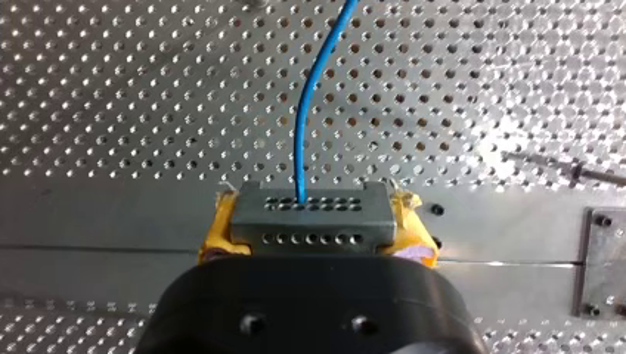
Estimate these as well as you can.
| camera-nearest of the grey connector @ 310,207 and pixel 276,83 | The grey connector @ 310,207 |
| pixel 83,247 depth | 0.411m |
| pixel 443,137 depth from viewpoint | 0.380m |
| Euclidean the grey connector @ 310,207–pixel 177,120 | 0.296m |
| pixel 389,86 range from camera | 0.378m |
| pixel 142,71 camera range | 0.385m |
| camera depth of pixel 177,120 | 0.387m |
